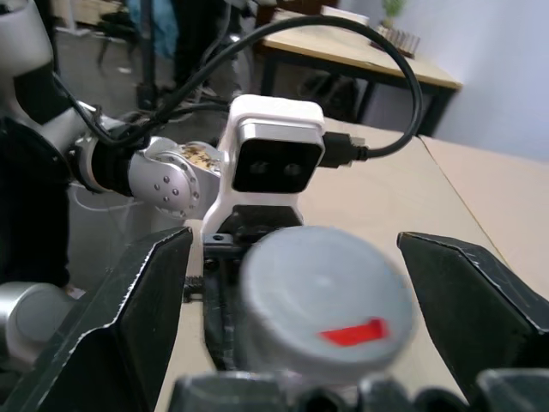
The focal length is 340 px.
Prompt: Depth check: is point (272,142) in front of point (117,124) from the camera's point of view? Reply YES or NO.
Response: YES

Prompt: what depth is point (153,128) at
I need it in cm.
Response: Roughly 24.4 cm from the viewpoint.

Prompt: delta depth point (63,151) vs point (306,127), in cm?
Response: I'd say 13.1 cm.

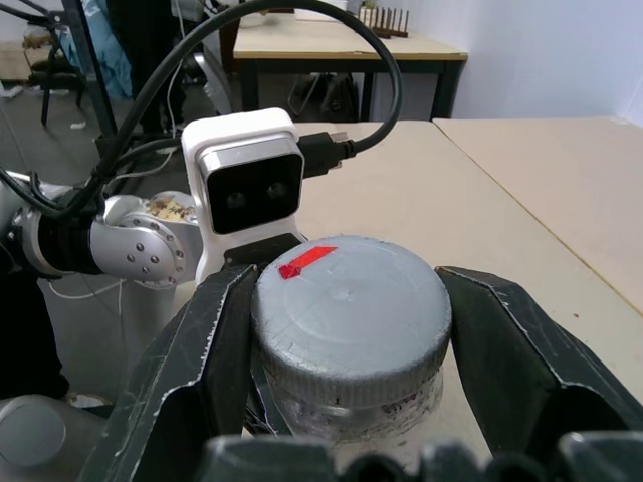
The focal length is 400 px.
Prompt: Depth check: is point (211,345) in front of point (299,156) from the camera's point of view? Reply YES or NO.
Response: YES

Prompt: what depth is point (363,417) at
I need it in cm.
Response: Roughly 8.1 cm from the viewpoint.

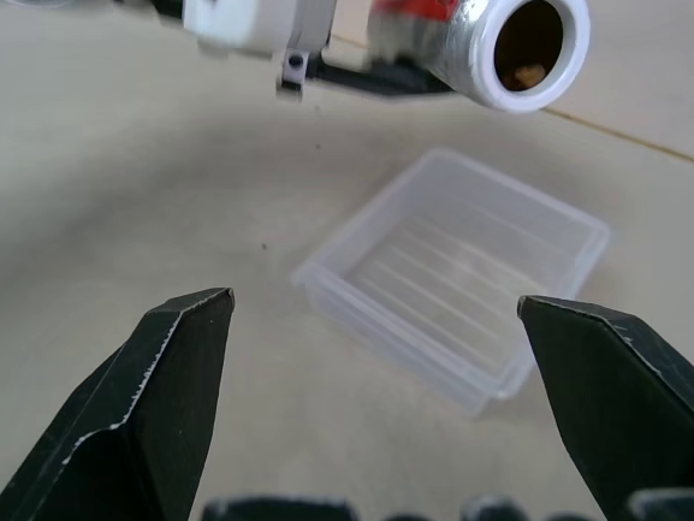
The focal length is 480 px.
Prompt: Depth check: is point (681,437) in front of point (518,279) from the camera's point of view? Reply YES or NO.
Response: YES

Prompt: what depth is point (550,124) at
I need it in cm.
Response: Roughly 32.1 cm from the viewpoint.

